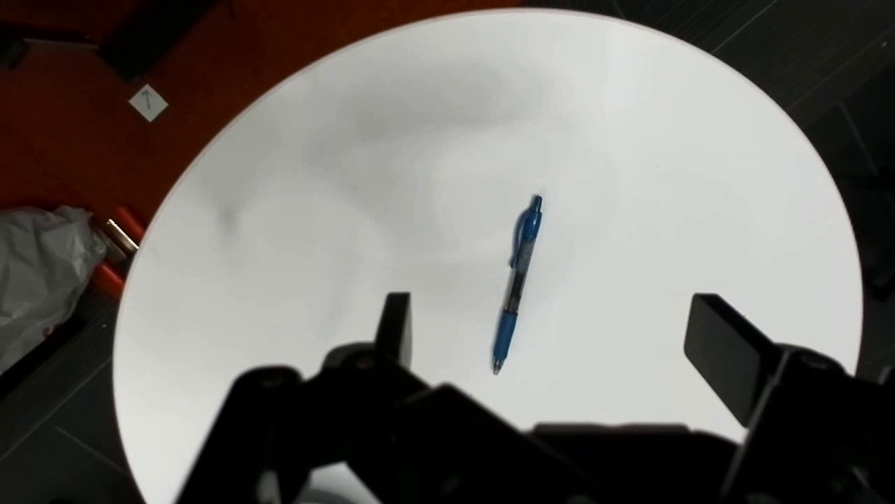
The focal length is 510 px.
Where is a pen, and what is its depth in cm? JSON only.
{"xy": [516, 287], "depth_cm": 37.8}
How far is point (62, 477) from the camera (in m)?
1.27
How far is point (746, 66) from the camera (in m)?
1.13
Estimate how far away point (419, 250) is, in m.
0.37
